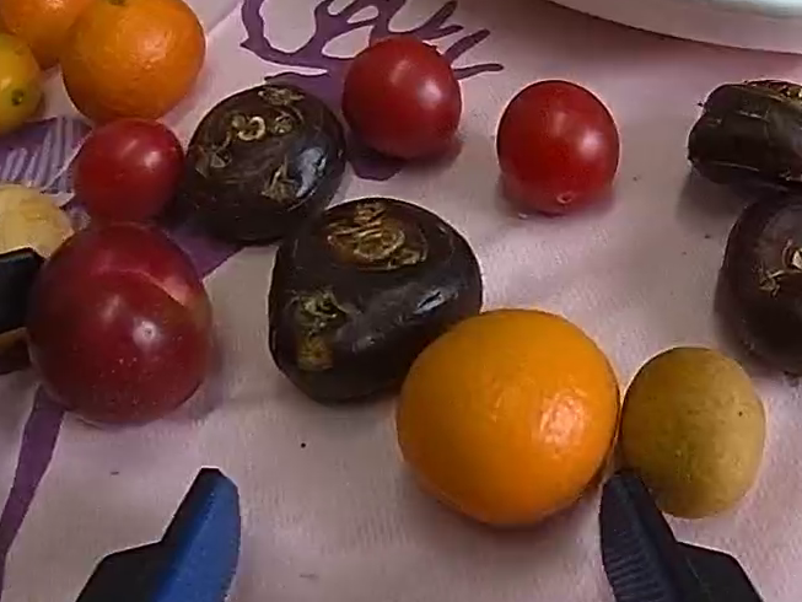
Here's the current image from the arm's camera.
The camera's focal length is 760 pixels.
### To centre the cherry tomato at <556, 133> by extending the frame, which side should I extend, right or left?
Right.

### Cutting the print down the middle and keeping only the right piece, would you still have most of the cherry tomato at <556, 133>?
Yes.

